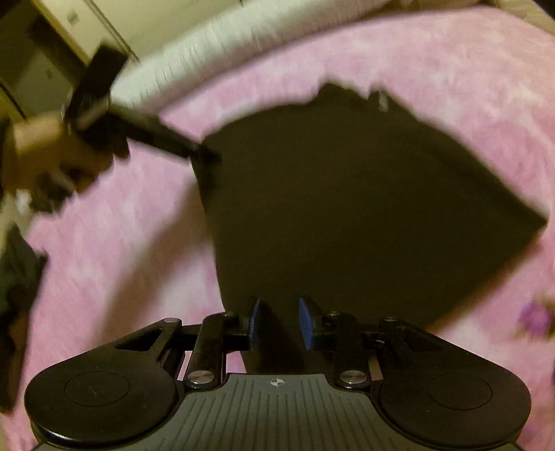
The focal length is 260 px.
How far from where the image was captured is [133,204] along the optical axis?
0.378m

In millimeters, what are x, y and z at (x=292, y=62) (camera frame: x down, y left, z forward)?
(-339, -22, 406)

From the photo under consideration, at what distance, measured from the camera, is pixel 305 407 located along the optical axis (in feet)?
0.153

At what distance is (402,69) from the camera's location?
0.958 ft

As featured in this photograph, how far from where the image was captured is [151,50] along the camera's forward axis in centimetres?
117.1

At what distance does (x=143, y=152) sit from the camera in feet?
1.526

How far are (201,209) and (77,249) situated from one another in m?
0.352

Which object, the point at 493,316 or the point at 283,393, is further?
the point at 493,316

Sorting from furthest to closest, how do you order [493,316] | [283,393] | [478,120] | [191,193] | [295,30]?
[295,30] > [191,193] > [478,120] > [493,316] > [283,393]

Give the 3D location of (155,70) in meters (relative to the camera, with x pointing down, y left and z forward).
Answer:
(-0.409, 0.301, 0.466)

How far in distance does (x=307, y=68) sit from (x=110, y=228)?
446mm

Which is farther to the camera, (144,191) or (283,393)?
(144,191)

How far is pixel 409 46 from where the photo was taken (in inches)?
12.53

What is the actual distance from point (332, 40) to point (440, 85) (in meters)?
0.280

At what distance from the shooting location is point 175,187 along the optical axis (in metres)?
0.338

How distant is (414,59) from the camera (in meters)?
0.296

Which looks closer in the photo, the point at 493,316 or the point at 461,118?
the point at 493,316

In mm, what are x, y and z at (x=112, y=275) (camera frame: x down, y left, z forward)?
(49, 240, 308)

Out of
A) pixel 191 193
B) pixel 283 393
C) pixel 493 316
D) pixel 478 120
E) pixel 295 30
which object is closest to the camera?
pixel 283 393

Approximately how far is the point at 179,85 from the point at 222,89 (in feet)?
0.393

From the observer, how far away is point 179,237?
281 mm

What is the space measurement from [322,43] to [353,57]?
0.123 meters

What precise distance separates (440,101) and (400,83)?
0.067m
